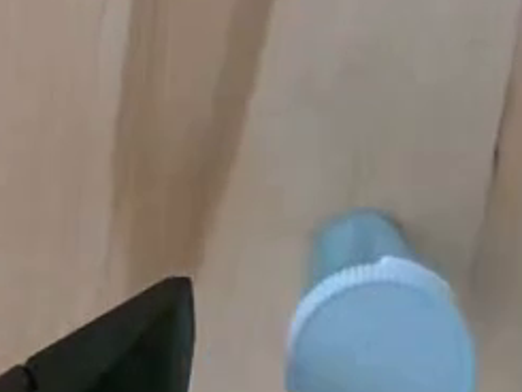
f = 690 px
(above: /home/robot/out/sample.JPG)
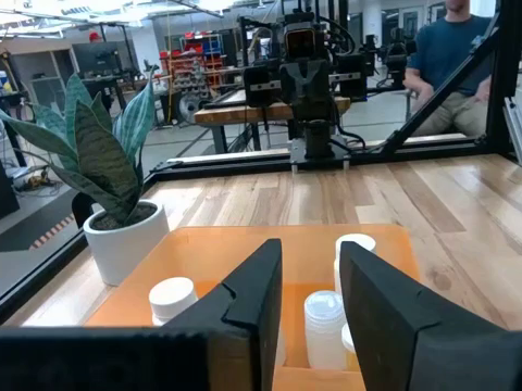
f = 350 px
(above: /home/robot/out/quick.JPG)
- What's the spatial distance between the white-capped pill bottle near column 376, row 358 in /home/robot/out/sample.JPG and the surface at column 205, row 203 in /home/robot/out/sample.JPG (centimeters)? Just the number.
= 7.3
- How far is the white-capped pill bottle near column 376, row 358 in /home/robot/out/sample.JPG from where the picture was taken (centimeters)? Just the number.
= 10.2
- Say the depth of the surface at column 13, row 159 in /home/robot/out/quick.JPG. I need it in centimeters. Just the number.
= 410.6
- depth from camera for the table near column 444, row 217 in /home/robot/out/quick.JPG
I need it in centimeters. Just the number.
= 48.9
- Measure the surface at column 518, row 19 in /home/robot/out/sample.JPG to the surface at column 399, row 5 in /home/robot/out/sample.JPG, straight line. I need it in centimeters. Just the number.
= 2.7
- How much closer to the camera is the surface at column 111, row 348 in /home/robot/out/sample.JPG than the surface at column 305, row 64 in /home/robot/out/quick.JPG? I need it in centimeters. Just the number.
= 46.2
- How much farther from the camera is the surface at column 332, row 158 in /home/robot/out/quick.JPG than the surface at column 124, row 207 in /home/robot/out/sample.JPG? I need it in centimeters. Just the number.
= 57.8
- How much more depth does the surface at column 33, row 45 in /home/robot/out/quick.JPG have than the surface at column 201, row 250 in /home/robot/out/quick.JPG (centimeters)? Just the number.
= 402.1
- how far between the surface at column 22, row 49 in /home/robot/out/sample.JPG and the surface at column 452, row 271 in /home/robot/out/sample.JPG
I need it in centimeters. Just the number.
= 11.3
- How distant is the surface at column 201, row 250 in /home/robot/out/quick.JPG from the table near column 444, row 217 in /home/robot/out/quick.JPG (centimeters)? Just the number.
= 34.3
